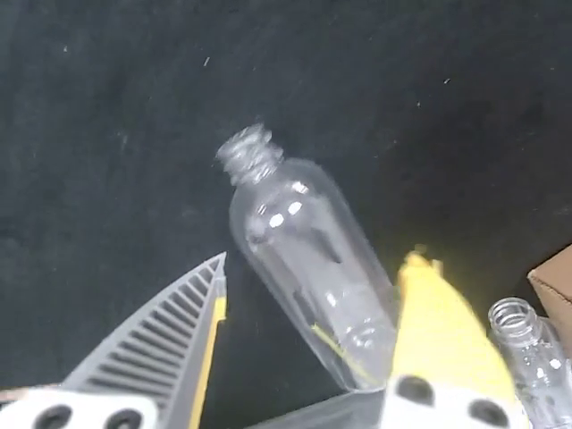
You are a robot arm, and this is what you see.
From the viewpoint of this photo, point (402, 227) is 181 mm away.
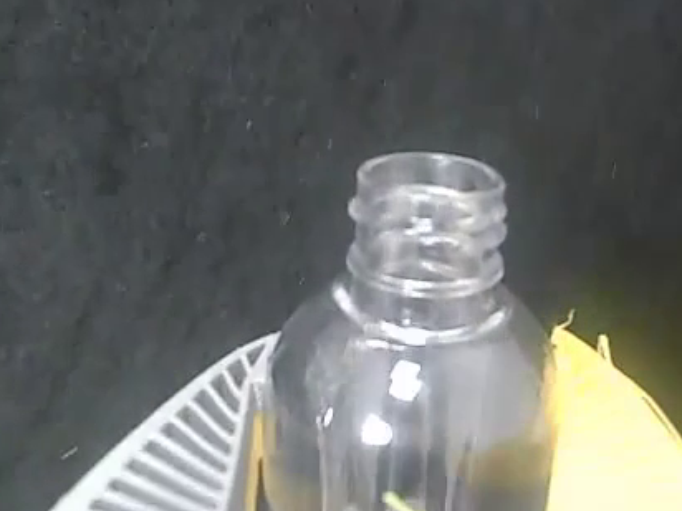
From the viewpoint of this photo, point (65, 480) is 173 mm away.
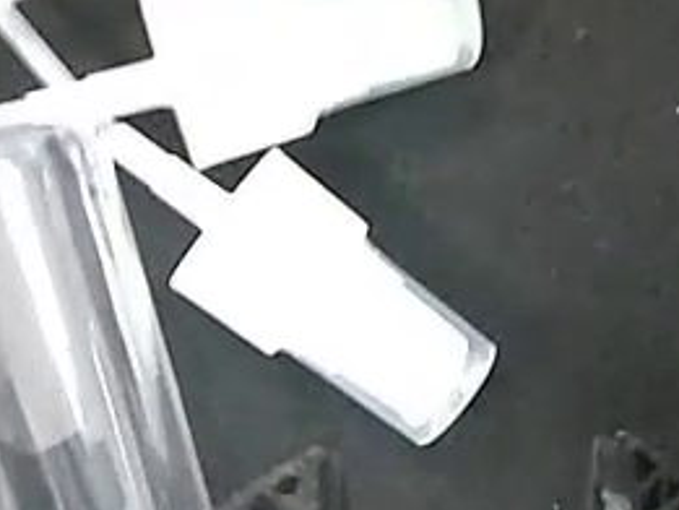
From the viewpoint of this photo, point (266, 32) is 163 mm away.
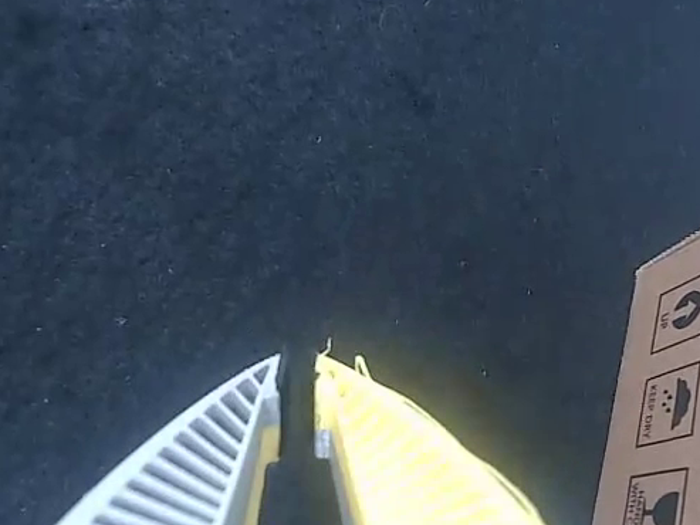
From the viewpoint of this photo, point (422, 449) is 105 mm away.
